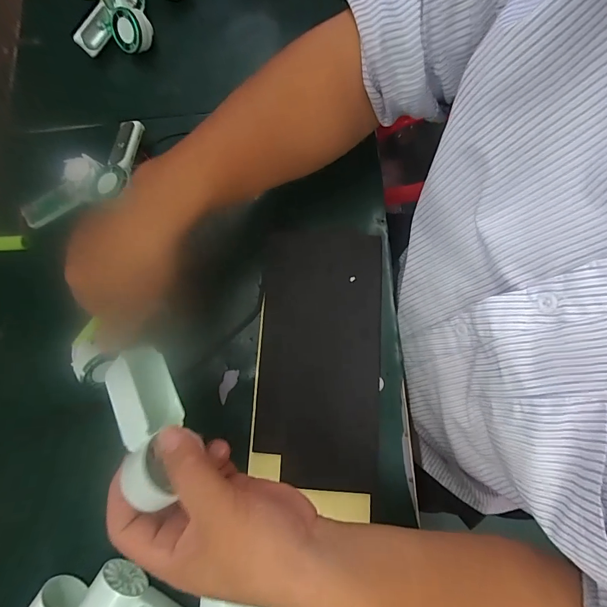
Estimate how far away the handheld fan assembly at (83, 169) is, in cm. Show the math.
Endpoints: (20, 214), (144, 131)
Real span: about 14.5 cm
Span in pixels = sqrt((144 - 20)^2 + (214 - 131)^2) = 149 px
Focal length: about 370 px
Depth = focal length * real span / span in pixels = 370 * 14.5 / 149 = 36.0 cm
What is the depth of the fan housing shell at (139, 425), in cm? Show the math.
Endpoints: (137, 347), (160, 509)
Real span: about 9.8 cm
Span in pixels = sqrt((160 - 137)^2 + (509 - 347)^2) = 164 px
Depth = focal length * real span / span in pixels = 370 * 9.8 / 164 = 22.1 cm
